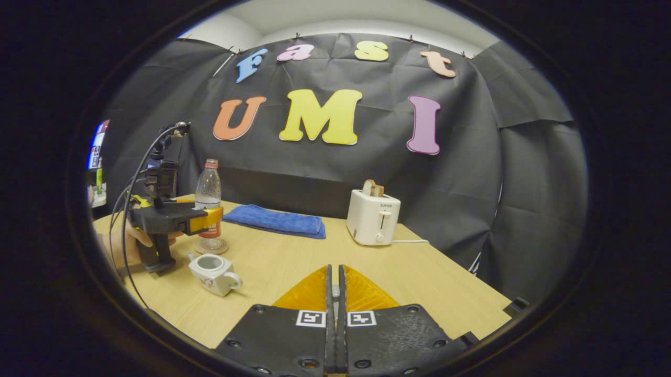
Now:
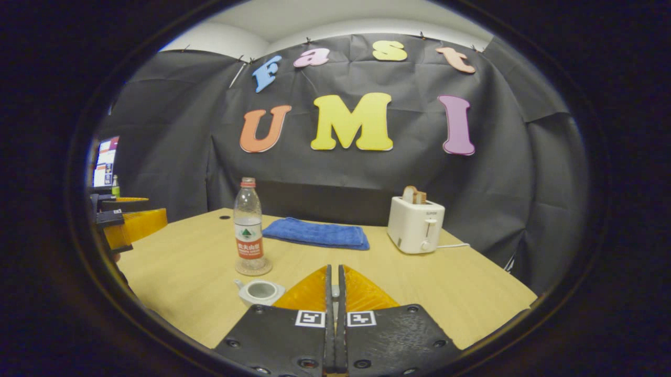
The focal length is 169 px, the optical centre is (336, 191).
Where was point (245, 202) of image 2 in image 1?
[206, 182]
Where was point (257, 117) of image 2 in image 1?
[233, 106]
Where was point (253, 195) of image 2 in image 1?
[215, 176]
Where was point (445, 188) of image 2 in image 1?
[407, 185]
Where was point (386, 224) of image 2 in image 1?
[345, 216]
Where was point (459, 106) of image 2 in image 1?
[429, 107]
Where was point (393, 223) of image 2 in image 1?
[351, 215]
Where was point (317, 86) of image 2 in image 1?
[294, 80]
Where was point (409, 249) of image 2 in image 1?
[364, 240]
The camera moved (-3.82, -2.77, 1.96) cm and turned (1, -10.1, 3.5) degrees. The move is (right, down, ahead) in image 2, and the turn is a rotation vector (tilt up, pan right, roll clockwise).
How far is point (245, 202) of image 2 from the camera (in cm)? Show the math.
Match in image 1: (206, 182)
Lens distortion: too large to triangulate
Depth ≈ 29.4 cm
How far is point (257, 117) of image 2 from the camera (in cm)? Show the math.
Match in image 1: (233, 106)
Lens distortion: too large to triangulate
Depth ≈ 81.1 cm
